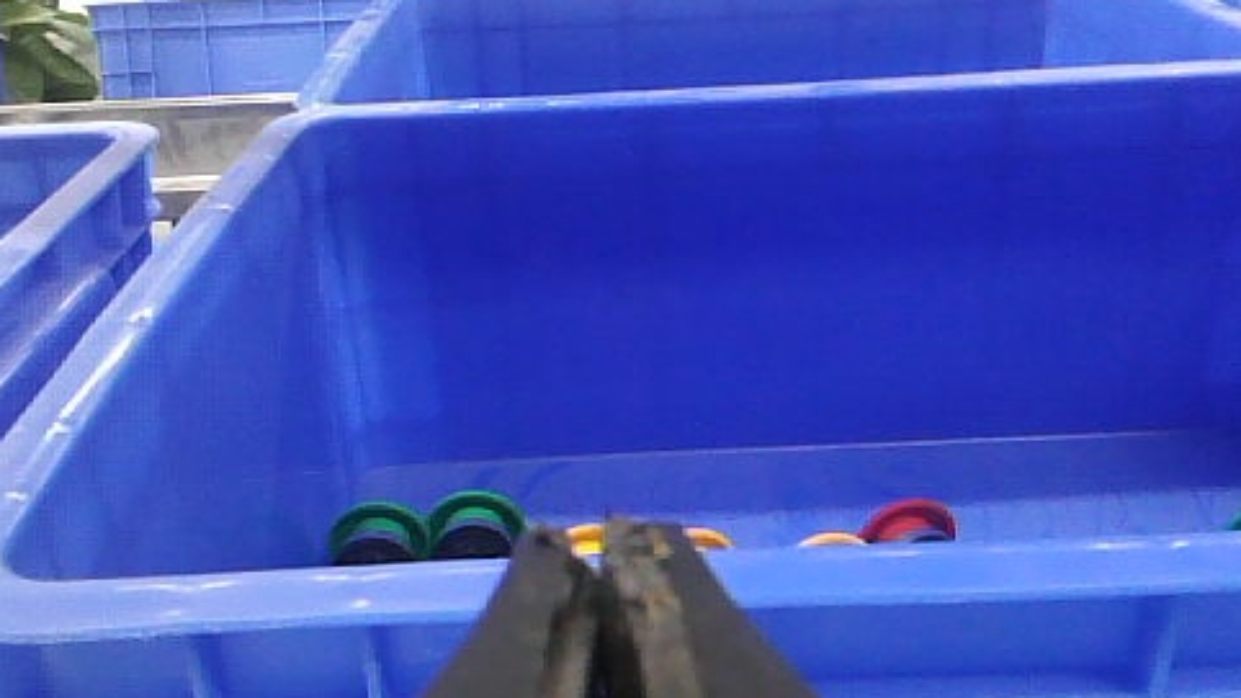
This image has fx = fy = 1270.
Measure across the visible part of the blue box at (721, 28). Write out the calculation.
Actual span ~ 42.5 cm
Edge pixels: (336, 47), (1215, 5)
Span in the image = sqrt((1215 - 336)**2 + (47 - 5)**2) = 880 px
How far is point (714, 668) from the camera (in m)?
0.085
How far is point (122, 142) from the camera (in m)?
0.465
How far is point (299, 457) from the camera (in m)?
0.440
